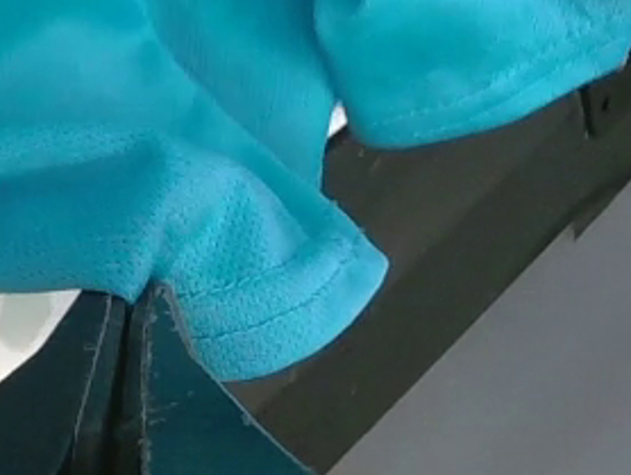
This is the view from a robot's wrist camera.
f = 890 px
Question: Who's farther from the camera here, the spot at pixel (418, 423) or the spot at pixel (573, 360)?
Answer: The spot at pixel (573, 360).

Question: Which lies at the greater depth: the spot at pixel (625, 435) or the spot at pixel (264, 39)?
Answer: The spot at pixel (625, 435).

Question: Depth of the spot at pixel (246, 255) from the viewer?
Answer: 15.7 centimetres.

Question: Estimate the camera's range to the spot at pixel (468, 23).
Answer: 20.5 centimetres.

Question: Compute the depth of the spot at pixel (446, 28) in camera coordinates.
Answer: 20.4 centimetres.

Question: Determine the distance from the spot at pixel (264, 39) to the spot at pixel (468, 23).
Answer: 5.0 centimetres.

